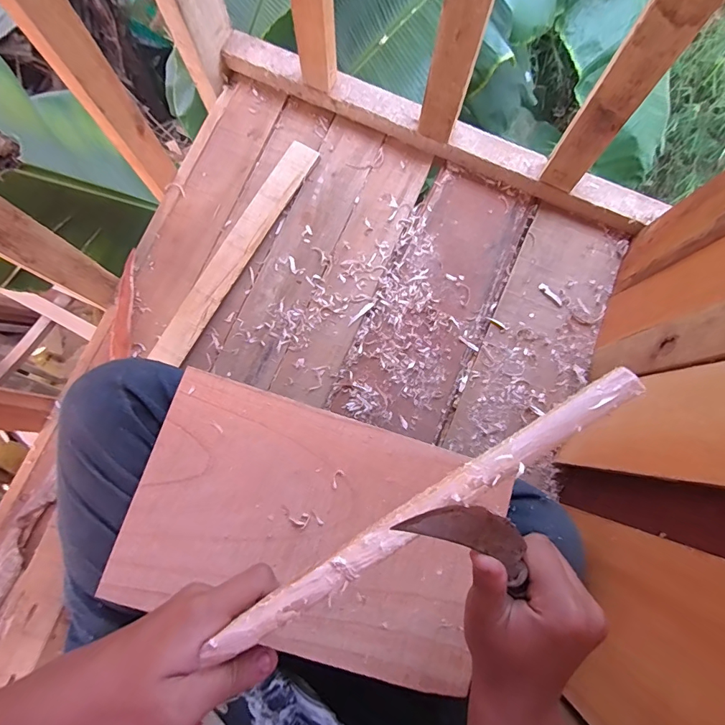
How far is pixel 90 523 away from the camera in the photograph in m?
0.403

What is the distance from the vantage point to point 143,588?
1.187 feet

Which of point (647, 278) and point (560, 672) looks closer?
point (560, 672)

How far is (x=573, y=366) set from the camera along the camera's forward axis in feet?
2.097

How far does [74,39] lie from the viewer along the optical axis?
458mm

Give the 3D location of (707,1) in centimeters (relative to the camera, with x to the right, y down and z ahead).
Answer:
(30.9, -32.4, 38.4)

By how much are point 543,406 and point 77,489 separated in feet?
1.898

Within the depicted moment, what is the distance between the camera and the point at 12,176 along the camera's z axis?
66.6 cm

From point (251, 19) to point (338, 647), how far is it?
5.395 feet

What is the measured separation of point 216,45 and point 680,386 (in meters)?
0.803

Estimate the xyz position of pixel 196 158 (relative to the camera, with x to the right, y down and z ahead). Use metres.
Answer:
(-0.272, -0.335, 0.701)

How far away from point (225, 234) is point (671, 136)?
240.5 centimetres

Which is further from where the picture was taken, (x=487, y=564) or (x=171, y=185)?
(x=171, y=185)

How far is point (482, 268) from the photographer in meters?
0.673

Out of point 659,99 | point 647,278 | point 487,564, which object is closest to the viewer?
point 487,564

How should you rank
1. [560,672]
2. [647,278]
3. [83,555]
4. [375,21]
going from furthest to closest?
[375,21] > [647,278] > [83,555] > [560,672]

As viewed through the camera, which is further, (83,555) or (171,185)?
(171,185)

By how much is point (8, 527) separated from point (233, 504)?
0.449m

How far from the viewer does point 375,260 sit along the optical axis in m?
0.671

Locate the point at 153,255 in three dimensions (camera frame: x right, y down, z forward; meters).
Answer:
(-0.329, -0.168, 0.675)

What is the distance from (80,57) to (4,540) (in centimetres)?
62.2

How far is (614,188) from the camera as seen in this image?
0.658 meters

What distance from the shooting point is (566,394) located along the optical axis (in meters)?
0.627
